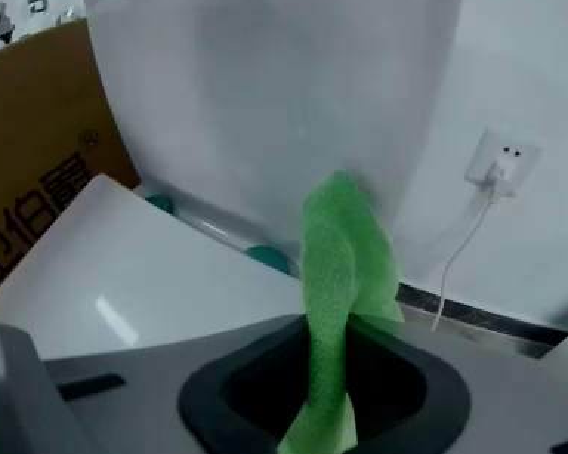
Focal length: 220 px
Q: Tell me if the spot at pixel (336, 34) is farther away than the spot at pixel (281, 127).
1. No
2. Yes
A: 1.
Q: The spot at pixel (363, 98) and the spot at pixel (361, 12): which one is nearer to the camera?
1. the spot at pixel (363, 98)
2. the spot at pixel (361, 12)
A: 2.
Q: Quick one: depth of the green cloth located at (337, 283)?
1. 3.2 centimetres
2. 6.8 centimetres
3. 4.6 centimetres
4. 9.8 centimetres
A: 4.
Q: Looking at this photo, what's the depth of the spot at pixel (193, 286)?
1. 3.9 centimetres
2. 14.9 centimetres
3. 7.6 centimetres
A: 2.
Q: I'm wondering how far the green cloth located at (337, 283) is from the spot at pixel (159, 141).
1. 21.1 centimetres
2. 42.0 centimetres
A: 1.
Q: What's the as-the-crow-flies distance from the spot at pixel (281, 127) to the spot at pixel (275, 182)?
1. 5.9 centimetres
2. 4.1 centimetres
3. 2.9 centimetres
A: 2.
